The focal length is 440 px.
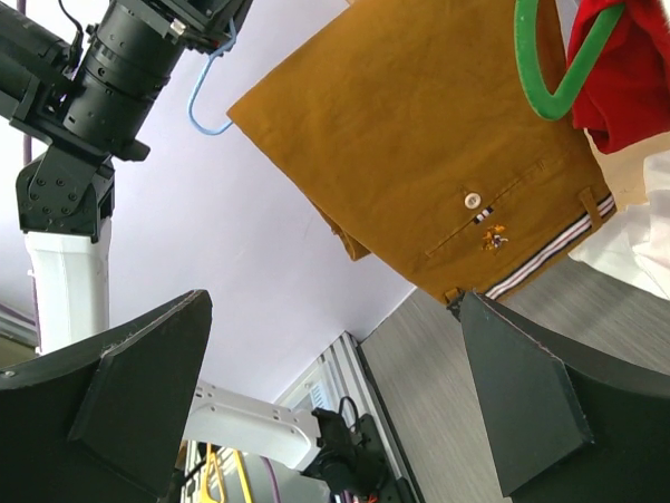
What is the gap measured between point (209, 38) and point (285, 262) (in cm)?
52.3

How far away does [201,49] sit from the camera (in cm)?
32.3

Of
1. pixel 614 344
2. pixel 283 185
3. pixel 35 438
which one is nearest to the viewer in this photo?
pixel 35 438

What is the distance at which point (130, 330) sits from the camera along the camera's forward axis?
0.338 feet

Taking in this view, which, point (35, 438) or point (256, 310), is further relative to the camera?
point (256, 310)

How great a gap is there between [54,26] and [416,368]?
28.00 inches

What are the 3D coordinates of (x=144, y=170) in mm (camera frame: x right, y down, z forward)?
(-295, -126, 677)

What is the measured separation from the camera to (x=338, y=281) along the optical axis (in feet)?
2.81

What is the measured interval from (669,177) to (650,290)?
149mm

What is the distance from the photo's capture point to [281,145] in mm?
338

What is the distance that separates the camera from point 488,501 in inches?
20.16

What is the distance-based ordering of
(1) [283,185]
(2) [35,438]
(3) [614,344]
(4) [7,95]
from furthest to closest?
1. (1) [283,185]
2. (3) [614,344]
3. (4) [7,95]
4. (2) [35,438]

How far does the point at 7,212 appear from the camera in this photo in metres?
0.67

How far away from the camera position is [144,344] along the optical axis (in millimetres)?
100

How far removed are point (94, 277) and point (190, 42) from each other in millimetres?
225

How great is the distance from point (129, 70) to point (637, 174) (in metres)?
0.64

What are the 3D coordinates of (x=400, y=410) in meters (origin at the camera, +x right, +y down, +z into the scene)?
(0.105, 0.254, 0.693)

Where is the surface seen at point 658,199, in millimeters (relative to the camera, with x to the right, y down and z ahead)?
(382, -62, 505)

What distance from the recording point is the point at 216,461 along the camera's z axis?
1.02m

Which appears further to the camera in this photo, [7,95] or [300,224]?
[300,224]

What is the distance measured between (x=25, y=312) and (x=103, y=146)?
0.57 meters

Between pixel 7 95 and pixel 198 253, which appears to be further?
pixel 198 253

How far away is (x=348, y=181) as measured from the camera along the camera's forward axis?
36.1cm
